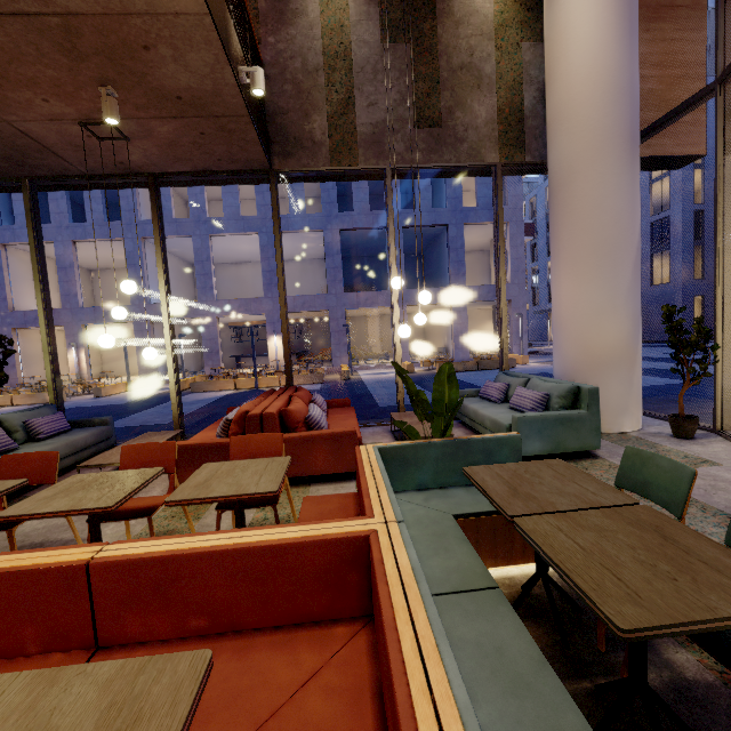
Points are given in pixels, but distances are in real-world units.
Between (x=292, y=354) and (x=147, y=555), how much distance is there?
1113 inches

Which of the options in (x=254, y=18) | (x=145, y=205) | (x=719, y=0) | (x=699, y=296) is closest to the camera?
(x=719, y=0)

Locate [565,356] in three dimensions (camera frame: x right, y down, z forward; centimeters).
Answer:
(311, -13, 567)

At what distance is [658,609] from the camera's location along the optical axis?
1.07 meters

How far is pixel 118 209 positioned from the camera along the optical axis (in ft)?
96.3

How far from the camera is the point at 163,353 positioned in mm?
24031

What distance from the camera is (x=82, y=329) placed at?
2231cm

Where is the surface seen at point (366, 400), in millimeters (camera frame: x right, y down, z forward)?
(19, 1142, 11984)

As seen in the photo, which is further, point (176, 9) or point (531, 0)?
point (531, 0)

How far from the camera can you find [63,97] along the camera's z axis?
4215 mm

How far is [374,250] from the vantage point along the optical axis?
2920cm

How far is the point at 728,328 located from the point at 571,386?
2411mm

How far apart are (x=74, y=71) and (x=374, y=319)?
27.9 m

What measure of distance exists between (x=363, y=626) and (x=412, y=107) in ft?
24.3

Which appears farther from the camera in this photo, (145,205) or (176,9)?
(145,205)

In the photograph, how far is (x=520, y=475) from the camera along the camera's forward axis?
2105mm

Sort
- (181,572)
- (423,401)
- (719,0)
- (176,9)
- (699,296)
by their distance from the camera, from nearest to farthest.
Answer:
1. (181,572)
2. (423,401)
3. (176,9)
4. (719,0)
5. (699,296)

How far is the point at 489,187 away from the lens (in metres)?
23.5

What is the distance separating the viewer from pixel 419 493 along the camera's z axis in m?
2.71

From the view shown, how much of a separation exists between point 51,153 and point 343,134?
4.40 meters

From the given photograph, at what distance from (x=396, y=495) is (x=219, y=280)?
31.3 metres

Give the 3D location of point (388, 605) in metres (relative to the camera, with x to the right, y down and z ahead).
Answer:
(0.07, 0.73, 1.11)

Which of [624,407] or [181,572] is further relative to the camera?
[624,407]
